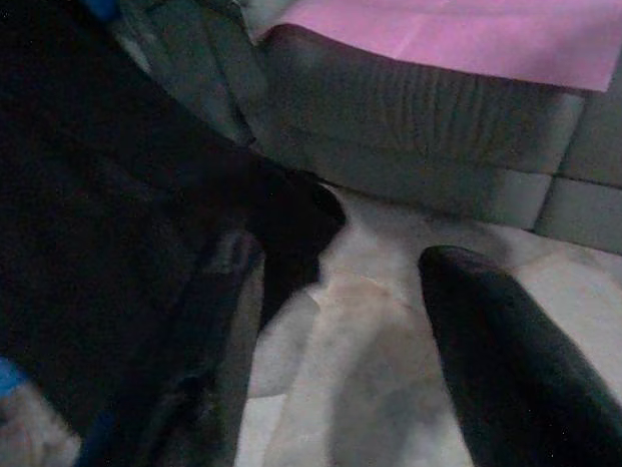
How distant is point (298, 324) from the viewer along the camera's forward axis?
0.83 metres

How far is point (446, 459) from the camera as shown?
2.037 feet

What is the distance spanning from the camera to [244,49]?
0.83m

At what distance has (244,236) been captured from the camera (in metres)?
0.09

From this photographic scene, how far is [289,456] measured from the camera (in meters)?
0.67

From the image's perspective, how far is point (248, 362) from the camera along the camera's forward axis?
0.07 metres

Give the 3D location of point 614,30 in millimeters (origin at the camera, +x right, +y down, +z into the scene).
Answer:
(424, -284, 556)

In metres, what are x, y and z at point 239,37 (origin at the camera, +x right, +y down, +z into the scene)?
(-0.144, -0.396, 0.814)

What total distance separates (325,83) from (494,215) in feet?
1.44

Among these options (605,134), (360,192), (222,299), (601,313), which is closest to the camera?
(222,299)

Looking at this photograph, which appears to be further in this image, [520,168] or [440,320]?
[520,168]

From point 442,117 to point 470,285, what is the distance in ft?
2.15

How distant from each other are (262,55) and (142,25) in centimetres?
36.2

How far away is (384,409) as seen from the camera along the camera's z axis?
688 mm

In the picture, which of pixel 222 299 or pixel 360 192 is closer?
pixel 222 299

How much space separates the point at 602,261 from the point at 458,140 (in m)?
0.42

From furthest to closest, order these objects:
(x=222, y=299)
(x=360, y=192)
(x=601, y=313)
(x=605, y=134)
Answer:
(x=360, y=192), (x=601, y=313), (x=605, y=134), (x=222, y=299)

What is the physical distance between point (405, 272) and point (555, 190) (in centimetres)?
32.6

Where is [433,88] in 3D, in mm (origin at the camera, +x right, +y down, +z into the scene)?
(196, -232, 643)

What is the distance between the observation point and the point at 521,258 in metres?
0.86

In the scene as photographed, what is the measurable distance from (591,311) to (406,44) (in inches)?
23.74

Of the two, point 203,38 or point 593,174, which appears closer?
point 593,174

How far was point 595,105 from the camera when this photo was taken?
567 mm
